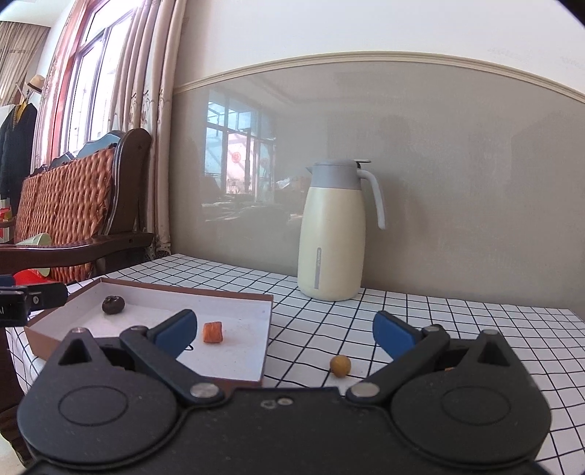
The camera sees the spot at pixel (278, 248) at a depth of 70.3 centimeters.
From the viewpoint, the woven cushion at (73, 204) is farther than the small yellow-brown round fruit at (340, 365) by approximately 48.2 centimeters.
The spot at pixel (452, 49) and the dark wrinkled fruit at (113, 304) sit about 90.2 centimeters from each other.
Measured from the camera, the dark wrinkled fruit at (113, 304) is 38.6 centimeters away.
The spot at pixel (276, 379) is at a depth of 29.3 centimeters.
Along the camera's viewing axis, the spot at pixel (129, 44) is 71.2 centimeters out.
